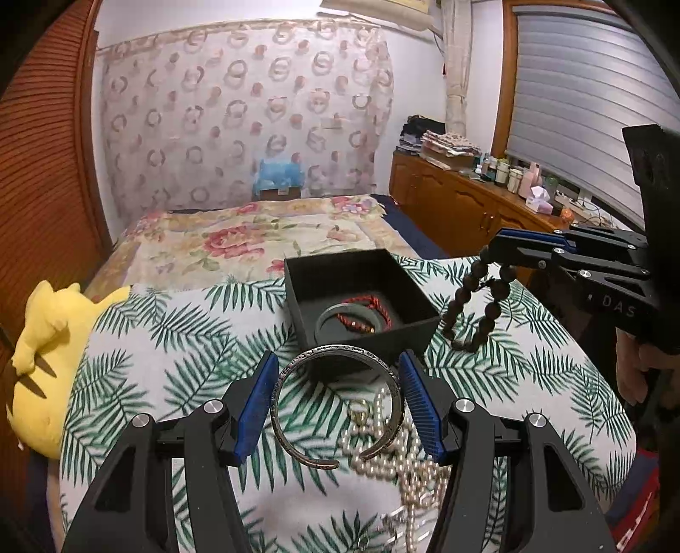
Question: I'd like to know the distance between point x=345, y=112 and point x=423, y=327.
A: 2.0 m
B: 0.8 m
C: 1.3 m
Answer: A

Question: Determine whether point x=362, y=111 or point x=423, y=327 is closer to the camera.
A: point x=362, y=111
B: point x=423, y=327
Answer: B

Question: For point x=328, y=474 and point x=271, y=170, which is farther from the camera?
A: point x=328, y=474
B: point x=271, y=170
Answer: B

